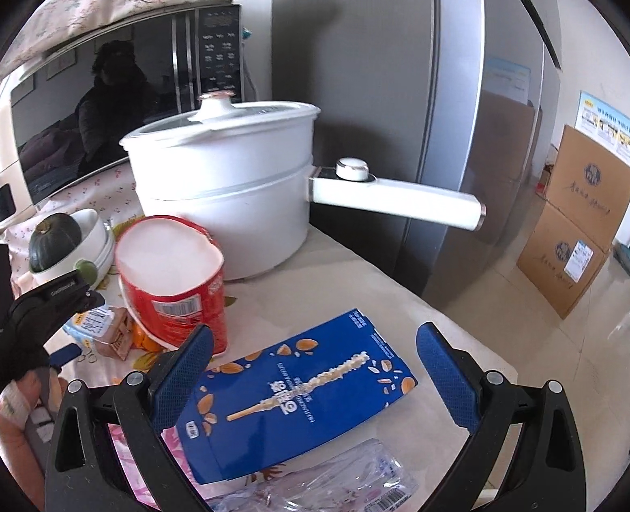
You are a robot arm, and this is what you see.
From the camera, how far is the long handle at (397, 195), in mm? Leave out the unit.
254
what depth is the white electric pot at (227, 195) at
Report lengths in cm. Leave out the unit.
20.4
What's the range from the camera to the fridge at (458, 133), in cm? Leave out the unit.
24.7
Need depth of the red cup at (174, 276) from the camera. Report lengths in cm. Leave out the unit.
15.8
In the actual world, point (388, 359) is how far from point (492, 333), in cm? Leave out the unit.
57.6
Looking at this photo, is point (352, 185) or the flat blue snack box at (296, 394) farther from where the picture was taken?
point (352, 185)
